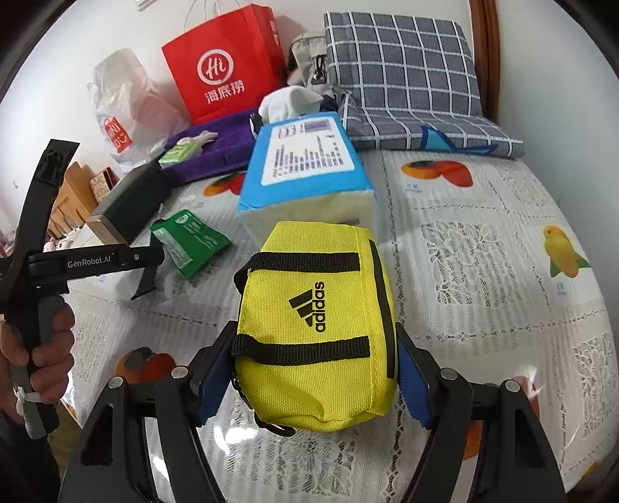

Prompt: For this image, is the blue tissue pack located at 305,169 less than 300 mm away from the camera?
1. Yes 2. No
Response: 1

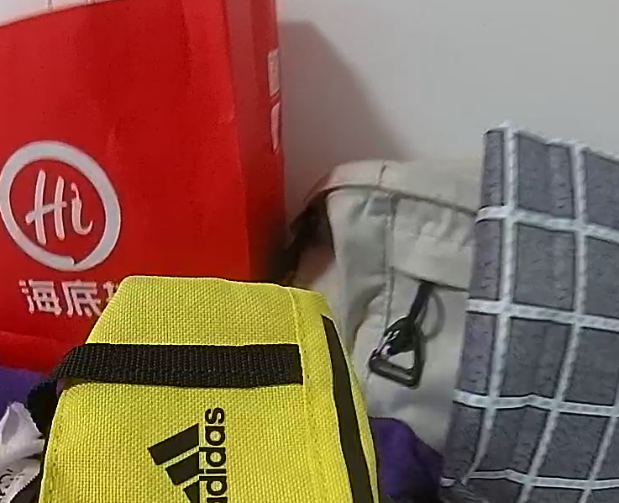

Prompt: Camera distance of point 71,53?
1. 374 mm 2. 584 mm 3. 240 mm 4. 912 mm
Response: 3

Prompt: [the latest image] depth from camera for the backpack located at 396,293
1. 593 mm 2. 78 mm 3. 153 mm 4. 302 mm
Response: 4

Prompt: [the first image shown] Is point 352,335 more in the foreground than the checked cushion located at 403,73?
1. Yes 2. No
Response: 1

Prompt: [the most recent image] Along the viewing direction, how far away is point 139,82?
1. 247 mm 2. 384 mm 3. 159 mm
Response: 1

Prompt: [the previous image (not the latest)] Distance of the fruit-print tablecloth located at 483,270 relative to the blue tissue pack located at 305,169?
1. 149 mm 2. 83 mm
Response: 1

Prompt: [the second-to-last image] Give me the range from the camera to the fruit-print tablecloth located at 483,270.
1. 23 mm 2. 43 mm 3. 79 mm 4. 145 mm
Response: 4

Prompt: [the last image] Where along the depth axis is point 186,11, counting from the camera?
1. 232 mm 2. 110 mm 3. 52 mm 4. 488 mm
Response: 1

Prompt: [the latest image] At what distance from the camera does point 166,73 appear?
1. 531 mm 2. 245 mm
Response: 2

